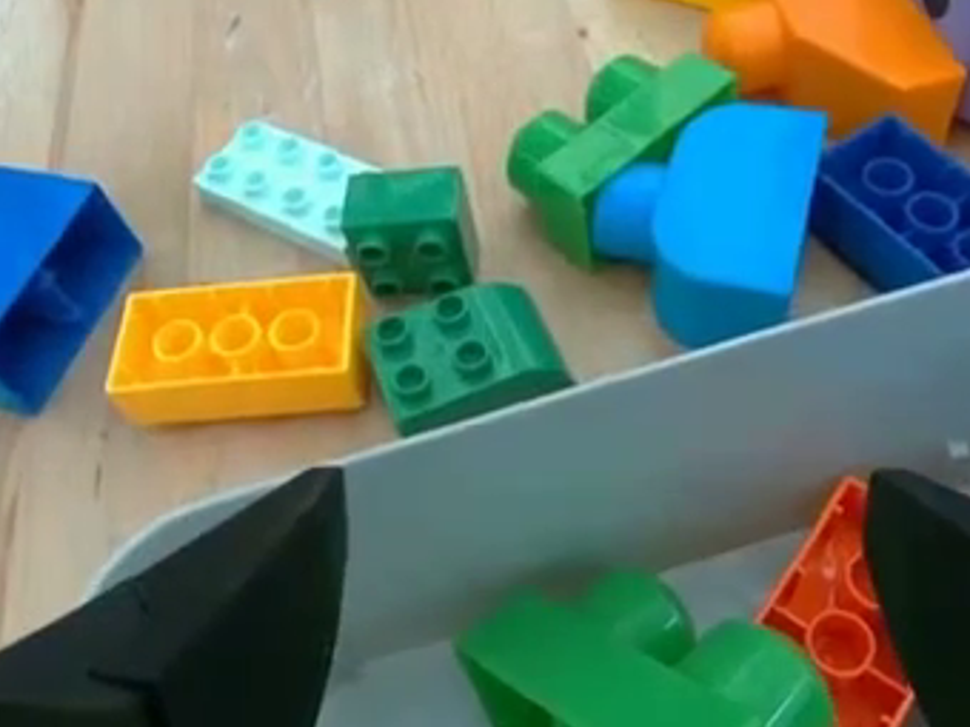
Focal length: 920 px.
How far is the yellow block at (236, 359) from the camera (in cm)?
25.3
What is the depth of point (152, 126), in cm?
32.5
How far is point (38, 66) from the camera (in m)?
0.352
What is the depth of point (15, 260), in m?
0.253
